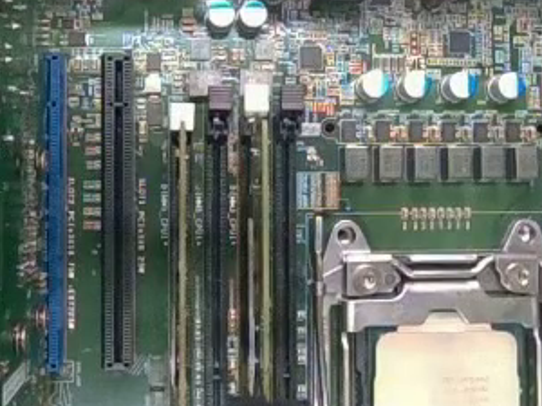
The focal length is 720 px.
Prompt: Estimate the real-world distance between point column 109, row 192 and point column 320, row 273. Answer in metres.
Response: 0.066

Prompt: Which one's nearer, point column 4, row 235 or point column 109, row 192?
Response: point column 4, row 235

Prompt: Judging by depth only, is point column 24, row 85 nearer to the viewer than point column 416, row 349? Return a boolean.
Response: true

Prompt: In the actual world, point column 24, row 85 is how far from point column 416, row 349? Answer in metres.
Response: 0.133

